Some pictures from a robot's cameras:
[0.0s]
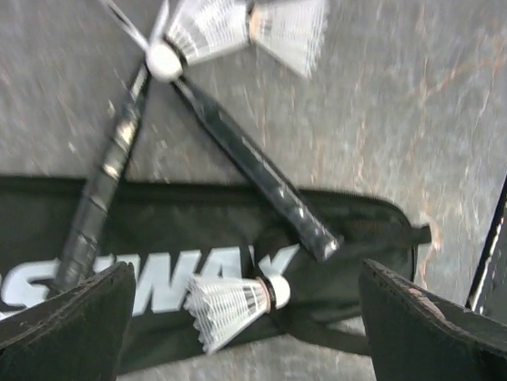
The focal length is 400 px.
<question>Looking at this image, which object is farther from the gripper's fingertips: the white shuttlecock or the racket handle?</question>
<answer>The white shuttlecock</answer>
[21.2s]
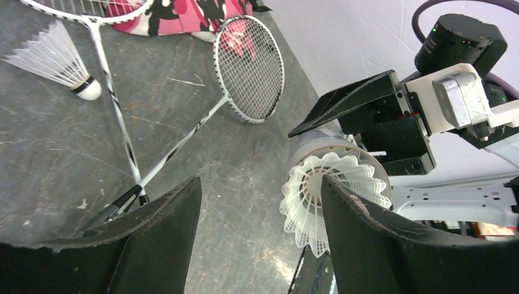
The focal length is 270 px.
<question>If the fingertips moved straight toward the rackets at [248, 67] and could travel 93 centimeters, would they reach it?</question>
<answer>Yes</answer>
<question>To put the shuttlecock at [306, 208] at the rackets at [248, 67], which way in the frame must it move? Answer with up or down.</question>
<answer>Up</answer>
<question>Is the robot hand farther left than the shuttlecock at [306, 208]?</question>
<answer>Yes</answer>
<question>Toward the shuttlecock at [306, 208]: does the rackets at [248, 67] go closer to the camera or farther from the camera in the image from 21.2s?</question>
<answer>Closer</answer>
